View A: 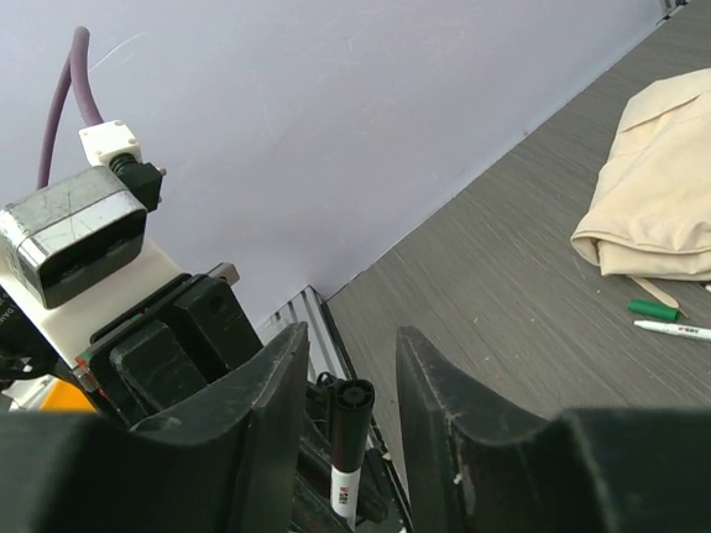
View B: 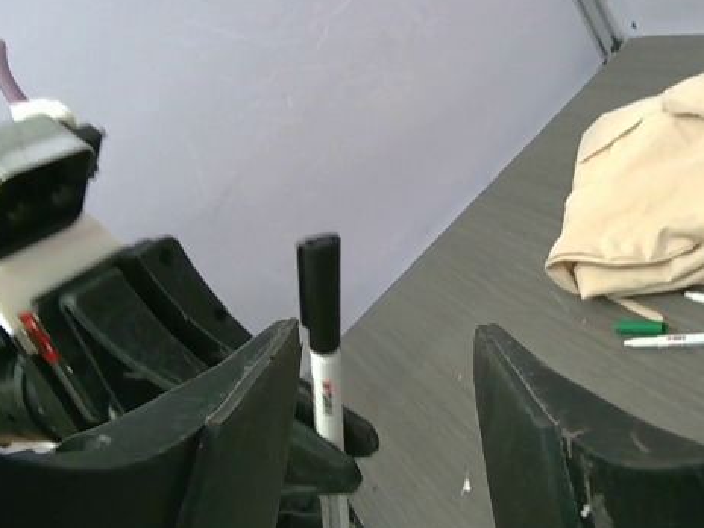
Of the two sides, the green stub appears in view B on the right.
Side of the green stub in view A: right.
